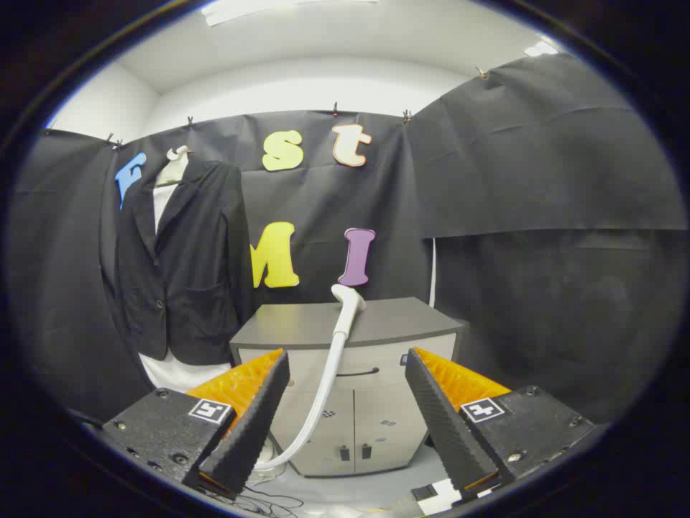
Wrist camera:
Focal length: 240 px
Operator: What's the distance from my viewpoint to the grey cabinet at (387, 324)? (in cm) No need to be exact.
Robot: 55cm
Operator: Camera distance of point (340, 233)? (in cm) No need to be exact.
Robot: 106cm
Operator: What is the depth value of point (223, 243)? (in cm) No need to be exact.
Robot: 53cm
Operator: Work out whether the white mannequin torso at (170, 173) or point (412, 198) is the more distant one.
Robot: Point (412, 198)
